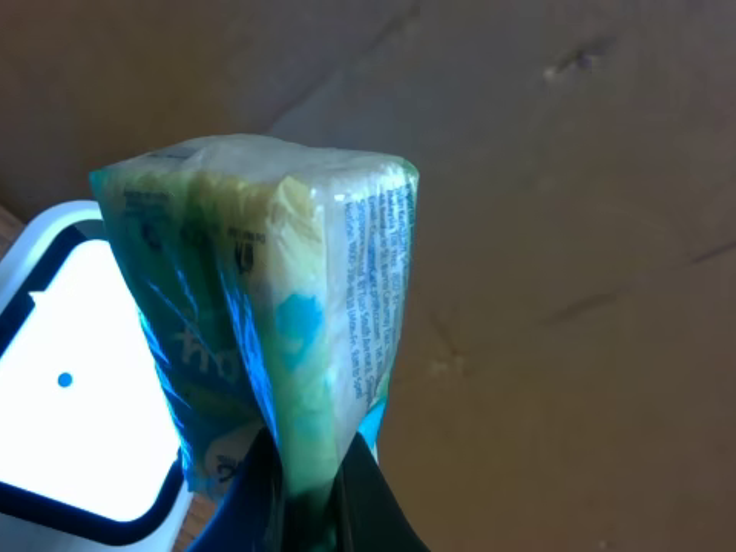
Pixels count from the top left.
> Estimate how far from the lens the spot at pixel 253,215 is.
6.9 cm
> How far into the scene is the spot at pixel 427,439, counting from the camera?
28.7 cm
> Is the spot at pixel 419,266 less than 42 cm out from the lens?
yep
> For my depth test, please say which of the spot at pixel 376,252 and the spot at pixel 354,129 is the farther object.
the spot at pixel 354,129
> What's the range from the camera to the spot at pixel 299,318?
7.3 cm
